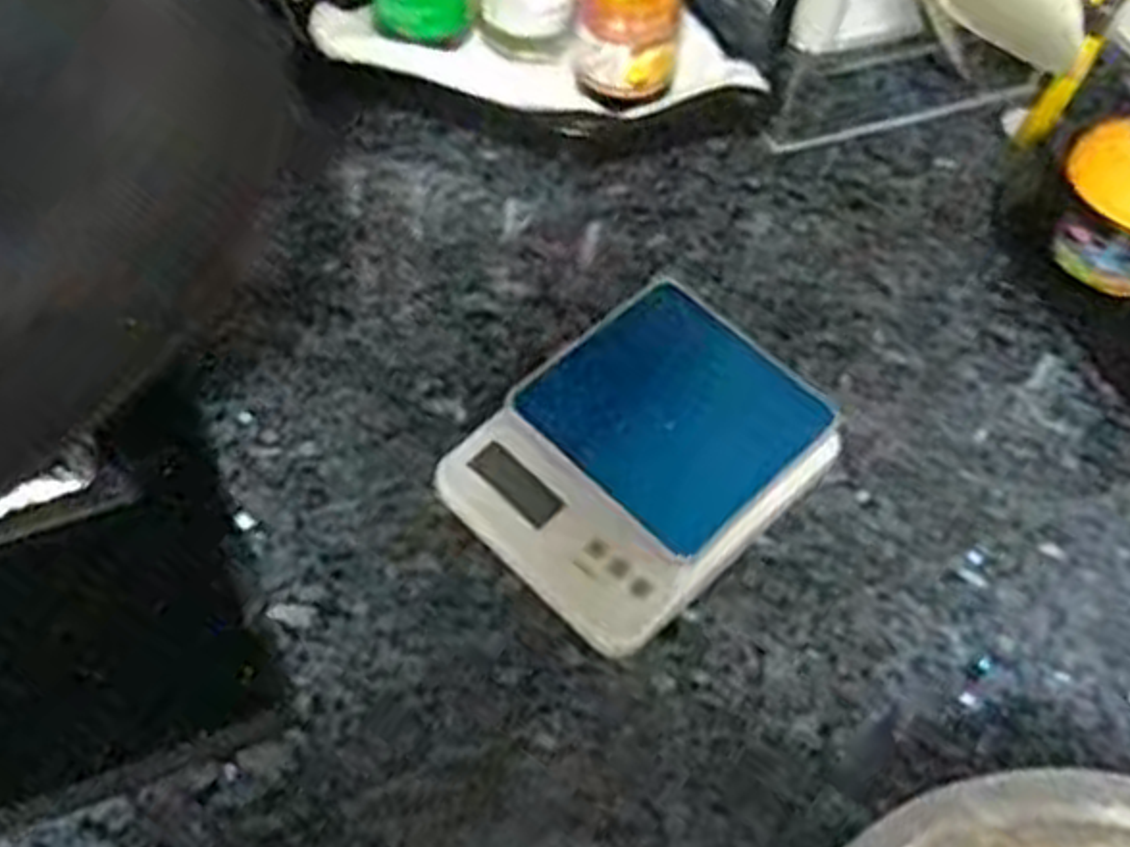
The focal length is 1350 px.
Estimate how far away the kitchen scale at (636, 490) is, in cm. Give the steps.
Opposite edges: (762, 348), (525, 585)
Physical span ≈ 17.1 cm
Apparent span = √((762 - 525)² + (585 - 348)²) = 335 px
Depth = focal length · physical span / apparent span = 1350 · 17.1 / 335 = 68.9 cm
